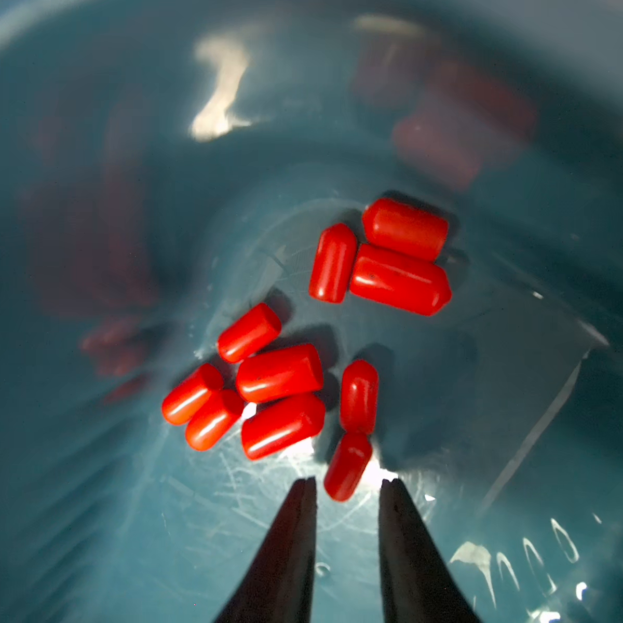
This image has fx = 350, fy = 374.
Where is the screw protection sleeves left-right relative to the gripper fingers, and how far?

I'd say 17 mm to the left.

How far ahead of your fingertips is the screw protection sleeves, counting only the way the gripper faces?

It's 12 mm.

Find how much the screw protection sleeves is above or below the end effector axis, per the wrist camera.

Should be 30 mm up.

